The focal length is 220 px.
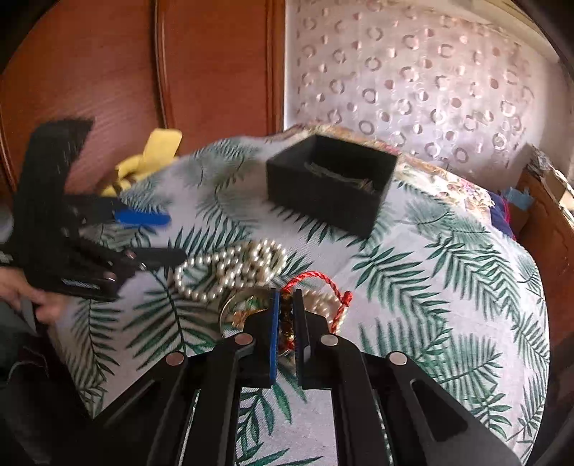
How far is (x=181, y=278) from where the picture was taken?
0.19m

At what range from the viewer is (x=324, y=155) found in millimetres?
307

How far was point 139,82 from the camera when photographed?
0.54 meters

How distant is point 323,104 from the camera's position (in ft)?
6.09

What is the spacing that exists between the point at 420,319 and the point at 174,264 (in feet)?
0.69

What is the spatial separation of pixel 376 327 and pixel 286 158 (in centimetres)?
21.0

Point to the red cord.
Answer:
(323, 283)

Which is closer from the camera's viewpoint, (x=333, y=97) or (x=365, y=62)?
(x=365, y=62)

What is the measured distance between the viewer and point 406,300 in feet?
0.55

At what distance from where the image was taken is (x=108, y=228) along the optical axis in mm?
239

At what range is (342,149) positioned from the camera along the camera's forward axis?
0.29 meters

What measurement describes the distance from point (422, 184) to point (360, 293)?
1.01 m

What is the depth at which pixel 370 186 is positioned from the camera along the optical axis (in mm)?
244

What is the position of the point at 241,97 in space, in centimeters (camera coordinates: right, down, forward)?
(-23.9, -78.2, 99.7)

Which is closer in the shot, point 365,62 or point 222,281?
point 222,281

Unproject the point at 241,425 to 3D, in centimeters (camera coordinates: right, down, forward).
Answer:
(-2.8, 11.7, 10.3)

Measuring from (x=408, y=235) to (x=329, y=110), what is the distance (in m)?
2.10
